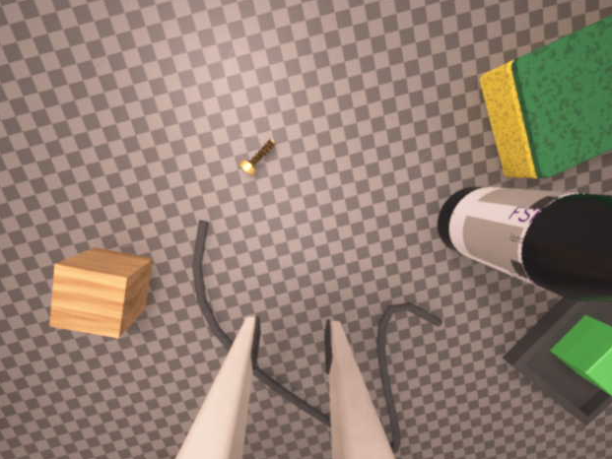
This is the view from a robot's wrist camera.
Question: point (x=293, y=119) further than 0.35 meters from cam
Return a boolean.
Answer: False

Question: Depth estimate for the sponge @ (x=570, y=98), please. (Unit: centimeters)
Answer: 18.0 centimeters.

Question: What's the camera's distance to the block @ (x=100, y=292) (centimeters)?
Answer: 16.1 centimeters.

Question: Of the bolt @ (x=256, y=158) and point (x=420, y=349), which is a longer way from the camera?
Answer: Point (x=420, y=349).

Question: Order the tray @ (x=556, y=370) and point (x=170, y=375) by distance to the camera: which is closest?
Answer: Point (x=170, y=375).

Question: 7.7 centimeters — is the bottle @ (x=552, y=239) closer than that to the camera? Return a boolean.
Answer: False

